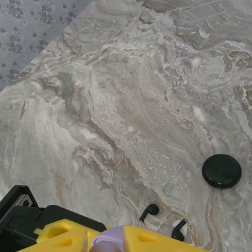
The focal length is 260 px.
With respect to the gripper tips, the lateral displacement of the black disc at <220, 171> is 16 centimeters right.
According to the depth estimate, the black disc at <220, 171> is 34 centimeters from the camera.
